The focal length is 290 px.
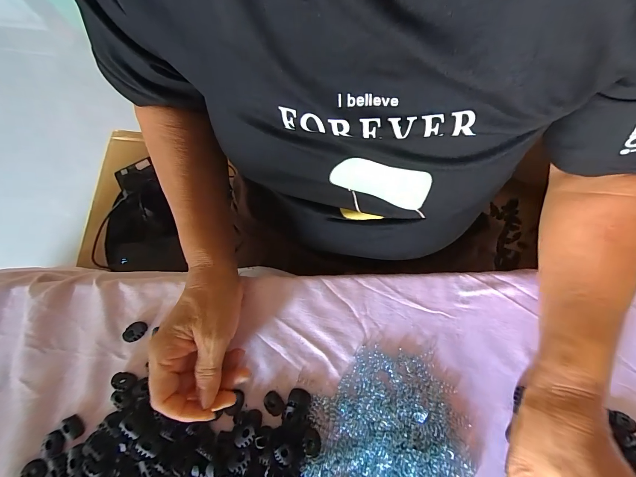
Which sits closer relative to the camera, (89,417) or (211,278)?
(211,278)

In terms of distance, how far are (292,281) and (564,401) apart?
0.816 ft

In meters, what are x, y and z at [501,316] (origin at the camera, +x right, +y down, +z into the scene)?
(0.200, 0.085, 0.312)

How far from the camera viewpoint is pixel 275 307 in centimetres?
31.0

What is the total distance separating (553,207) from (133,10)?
37.8 cm

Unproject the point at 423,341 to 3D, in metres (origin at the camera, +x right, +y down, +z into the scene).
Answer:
(0.112, 0.109, 0.304)

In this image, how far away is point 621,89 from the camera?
7.00 inches

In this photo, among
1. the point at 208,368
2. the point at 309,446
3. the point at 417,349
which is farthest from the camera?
the point at 417,349

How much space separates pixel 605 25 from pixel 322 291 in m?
0.271

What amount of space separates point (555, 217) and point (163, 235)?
0.590 meters

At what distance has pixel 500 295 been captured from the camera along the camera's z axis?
31.6cm

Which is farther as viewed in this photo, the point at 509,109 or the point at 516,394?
the point at 516,394

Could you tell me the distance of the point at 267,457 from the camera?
26.6 cm

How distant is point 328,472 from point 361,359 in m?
0.103

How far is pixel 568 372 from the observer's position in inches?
8.79

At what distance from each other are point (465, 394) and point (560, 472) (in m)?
0.093

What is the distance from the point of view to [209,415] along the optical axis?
24.5cm

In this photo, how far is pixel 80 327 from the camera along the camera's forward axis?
0.299 metres

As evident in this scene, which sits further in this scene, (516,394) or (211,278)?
(516,394)

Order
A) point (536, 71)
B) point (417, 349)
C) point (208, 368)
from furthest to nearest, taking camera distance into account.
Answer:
point (417, 349) → point (208, 368) → point (536, 71)

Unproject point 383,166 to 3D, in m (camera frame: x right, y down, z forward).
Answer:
(0.050, -0.056, 0.221)

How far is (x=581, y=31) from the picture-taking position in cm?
13.0

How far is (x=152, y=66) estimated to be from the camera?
0.248 m
